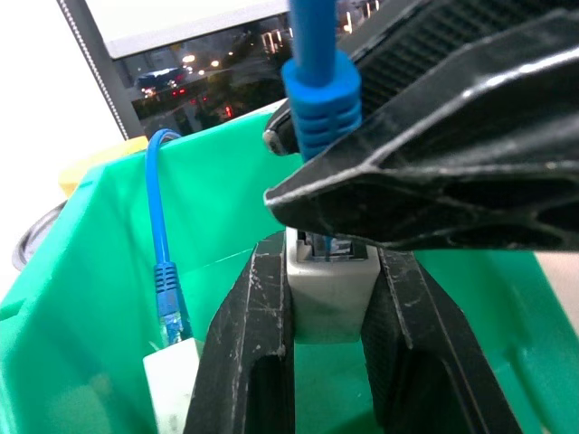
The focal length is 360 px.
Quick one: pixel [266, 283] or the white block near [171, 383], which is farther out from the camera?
white block near [171, 383]
